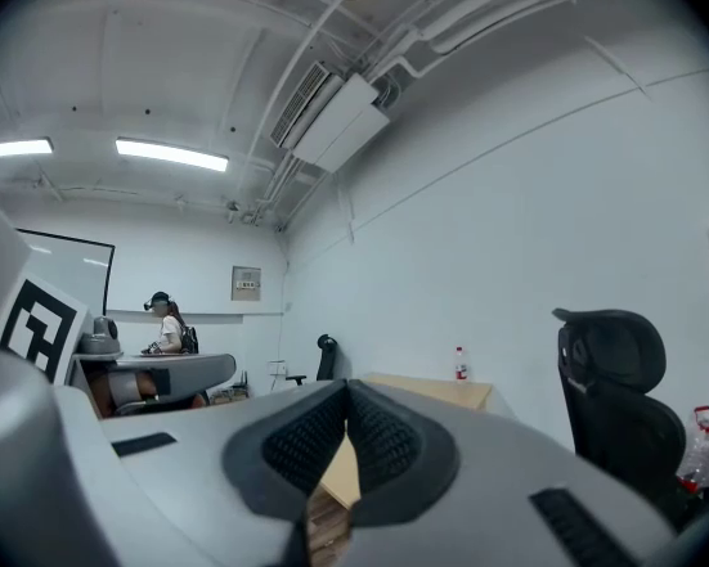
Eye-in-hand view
**Which has the larger depth value, pixel <421, 142> or pixel <327, 188>?**
pixel <327, 188>

**For my depth test, please say which of pixel <196, 302> and pixel <382, 117> is the farther object.**
pixel <196, 302>

**is pixel <270, 327> closer than 4 metres to the camera
(yes/no)**
yes

**what depth is pixel <243, 320> at**
2.79 metres

**Say the depth of pixel <170, 287>.**
2.17 metres

